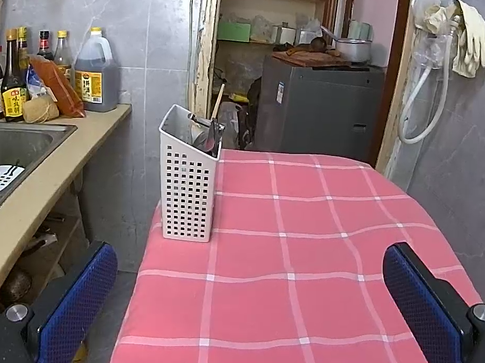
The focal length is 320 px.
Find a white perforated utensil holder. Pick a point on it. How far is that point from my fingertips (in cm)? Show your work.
Where the fingertips would meet: at (250, 236), depth: about 13.1 cm
White perforated utensil holder: at (187, 169), depth: about 39.8 cm
Ahead = object depth - fingertip depth = 39.8 - 13.1 = 26.7 cm
Right of the fingertips: about -7.9 cm
Down from the fingertips: about -1.4 cm
Straight-line distance = sqrt(ahead^2 + right^2 + down^2) = sqrt(26.7^2 + (-7.9)^2 + (-1.4)^2) = 27.9 cm
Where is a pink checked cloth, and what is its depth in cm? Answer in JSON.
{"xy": [265, 343], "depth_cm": 28.6}
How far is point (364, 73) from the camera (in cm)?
140.6
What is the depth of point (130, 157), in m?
1.050
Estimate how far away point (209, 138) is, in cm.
43.8
